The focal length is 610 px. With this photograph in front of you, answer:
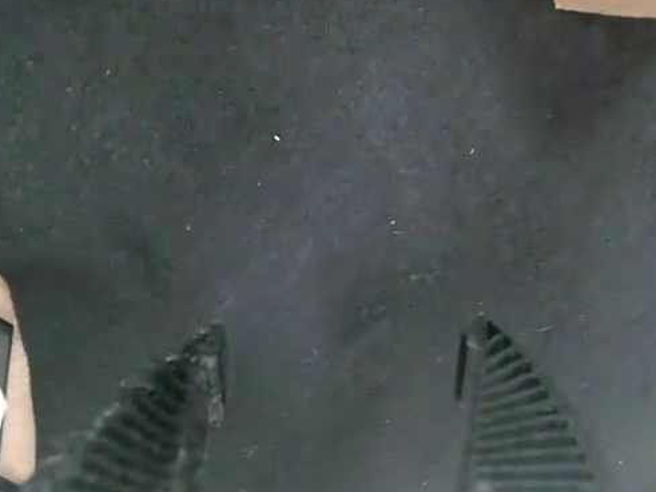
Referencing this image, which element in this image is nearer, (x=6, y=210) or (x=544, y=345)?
(x=6, y=210)

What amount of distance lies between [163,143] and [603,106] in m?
0.134

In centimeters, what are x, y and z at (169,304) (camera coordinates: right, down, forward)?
(-4.9, 1.8, 18.3)

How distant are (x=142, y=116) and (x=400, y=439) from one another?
0.479 feet

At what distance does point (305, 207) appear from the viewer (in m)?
0.182

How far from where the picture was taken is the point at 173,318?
0.185 m

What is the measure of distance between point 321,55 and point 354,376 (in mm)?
107

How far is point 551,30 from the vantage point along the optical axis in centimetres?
18.0

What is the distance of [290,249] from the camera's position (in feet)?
0.610

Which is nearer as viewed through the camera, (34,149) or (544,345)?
(34,149)

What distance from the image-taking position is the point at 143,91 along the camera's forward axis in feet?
0.519

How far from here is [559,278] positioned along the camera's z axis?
215 mm

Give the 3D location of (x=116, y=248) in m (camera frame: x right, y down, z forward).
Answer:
(-0.061, 0.001, 0.172)

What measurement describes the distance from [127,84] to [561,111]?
0.128 meters

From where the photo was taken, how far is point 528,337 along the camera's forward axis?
0.730ft

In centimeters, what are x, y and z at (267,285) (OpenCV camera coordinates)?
(-1.9, 1.2, 18.8)

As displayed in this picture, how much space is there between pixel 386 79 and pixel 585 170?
0.246ft

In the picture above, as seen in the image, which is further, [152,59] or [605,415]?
[605,415]

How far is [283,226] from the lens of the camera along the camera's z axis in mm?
182

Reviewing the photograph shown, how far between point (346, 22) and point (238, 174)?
51 millimetres

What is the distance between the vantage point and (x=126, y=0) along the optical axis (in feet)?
0.487
